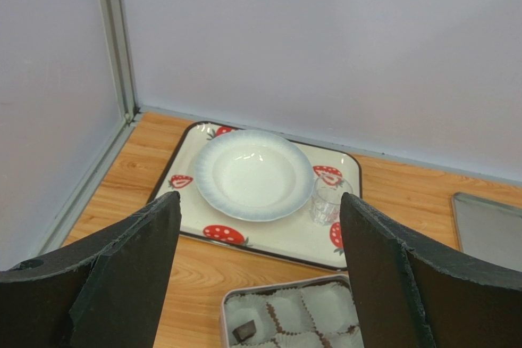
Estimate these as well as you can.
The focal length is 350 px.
Find the true width of the white bowl. Report lengths in cm. Leave out the unit.
20.5
what's the real distance the metal tray seen at [505, 235] to the white bowl seen at [253, 167]
Report lengths in cm. Leave out the unit.
48.2
